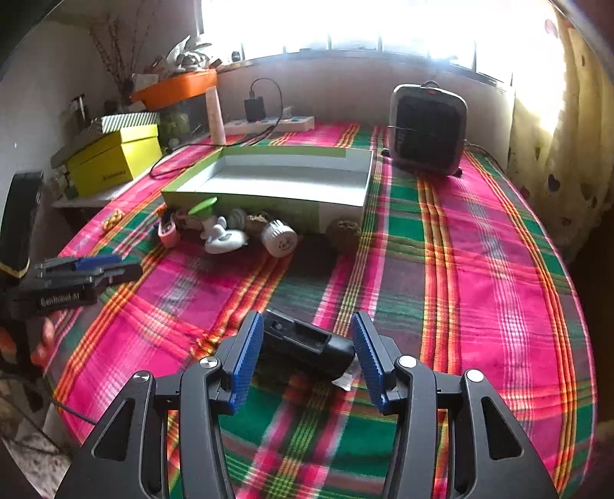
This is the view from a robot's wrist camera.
Looking at the spot at pixel x=240, y=420 and the spot at pixel x=396, y=344, the one further back is the spot at pixel x=396, y=344.
The photo places the spot at pixel x=218, y=107 at a depth of 16.5 in.
The spot at pixel x=357, y=180 lies at roughly 11.4 in from the camera.
The distance between the lens and the spot at pixel x=146, y=201 is 12.6 in.
Of the spot at pixel x=319, y=168 and the spot at pixel x=180, y=366, the camera is farther from the spot at pixel x=319, y=168.
The spot at pixel x=146, y=201 and the spot at pixel x=357, y=180 sit about 13.1 in from each other.
